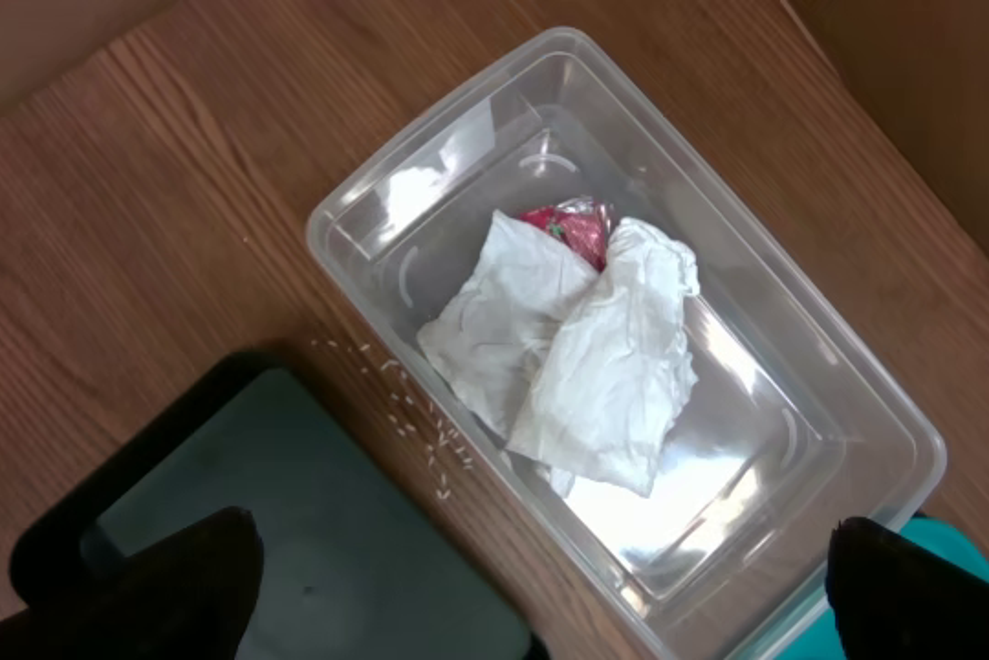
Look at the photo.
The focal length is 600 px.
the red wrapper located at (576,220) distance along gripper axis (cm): 31
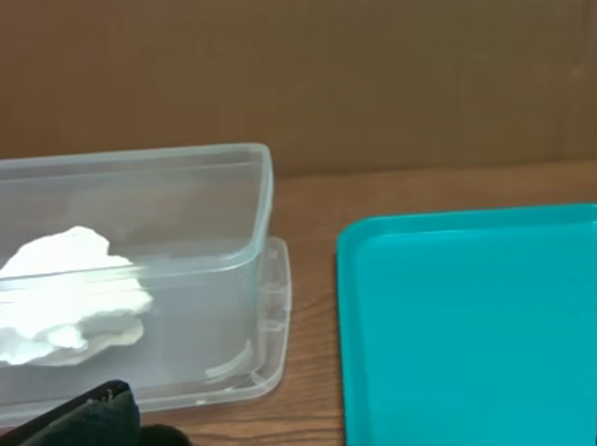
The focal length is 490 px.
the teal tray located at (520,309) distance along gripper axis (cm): 24
